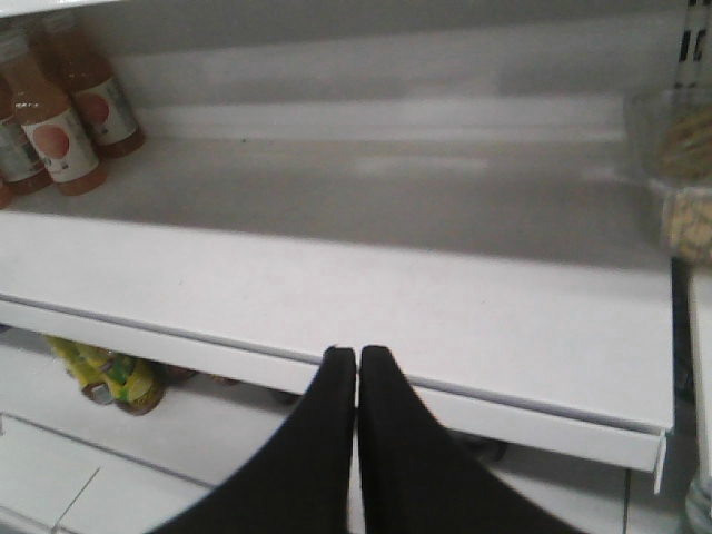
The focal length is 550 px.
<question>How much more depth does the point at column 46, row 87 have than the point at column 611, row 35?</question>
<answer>around 16.0 cm</answer>
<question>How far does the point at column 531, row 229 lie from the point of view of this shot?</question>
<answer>around 50.3 cm</answer>
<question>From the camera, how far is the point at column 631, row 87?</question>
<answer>around 54.9 cm</answer>
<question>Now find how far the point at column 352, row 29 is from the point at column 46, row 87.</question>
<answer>around 39.1 cm</answer>
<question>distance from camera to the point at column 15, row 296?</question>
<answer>around 59.2 cm</answer>
